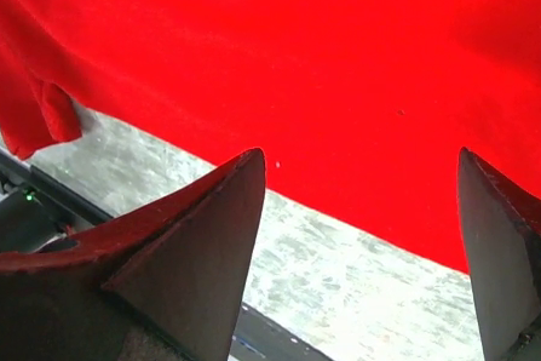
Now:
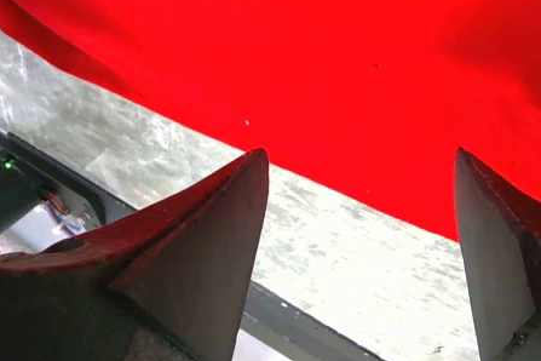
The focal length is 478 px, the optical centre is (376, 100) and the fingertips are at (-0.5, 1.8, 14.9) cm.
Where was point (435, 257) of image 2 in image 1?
[446, 289]
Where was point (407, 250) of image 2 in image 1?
[420, 283]
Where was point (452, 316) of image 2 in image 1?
[461, 350]
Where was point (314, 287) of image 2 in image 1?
[325, 322]
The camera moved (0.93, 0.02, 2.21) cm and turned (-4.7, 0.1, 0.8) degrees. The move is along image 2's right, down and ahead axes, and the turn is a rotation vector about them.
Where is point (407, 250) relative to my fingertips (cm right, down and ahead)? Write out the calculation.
Same point in image 1: (420, 283)
Lens distortion: small, but the point shifts too little to triangulate reliably
Depth by eye ≈ 26.3 cm
Right of the camera = (x − centre x) × depth / focal length = (407 − 376) × 26.3 / 478 = 1.7 cm
Down from the camera = (y − centre y) × depth / focal length = (250 − 100) × 26.3 / 478 = 8.3 cm
From the fingertips = (right, down, depth) − fingertips = (1.7, 8.3, 26.3) − (-0.5, 1.8, 14.9) = (2.2, 6.5, 11.4) cm
Would closing now pinch that exact spot? no
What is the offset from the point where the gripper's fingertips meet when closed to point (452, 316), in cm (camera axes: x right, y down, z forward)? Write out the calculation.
Same point in image 1: (461, 350)
Lens distortion: small
Without the rotation = (461, 350) rotated by (4.7, -0.1, -0.8) degrees = (460, 301)
Disparity in y = 301 − 316 = -15 px
Pixels from centre = 301 − 100 = 201 px
Depth = (focal length × move down − pixels from centre × move ahead) / disparity = (478 × 0.02 − 201 × 2.21) / (-15) = (9.56 − 444.21) / (-15) = -434.65 / (-15) = 29.0 cm
Right of the camera = (x − centre x) × depth / focal length = (452 − 376) × 29.0 / 478 = 4.6 cm
Down from the camera = (y − centre y) × depth / focal length = (316 − 100) × 29.0 / 478 = 13.1 cm
From the fingertips = (right, down, depth) − fingertips = (4.6, 13.1, 29.0) − (-0.5, 1.8, 14.9) = (5.1, 11.3, 14.1) cm
Would closing now pinch that exact spot? no
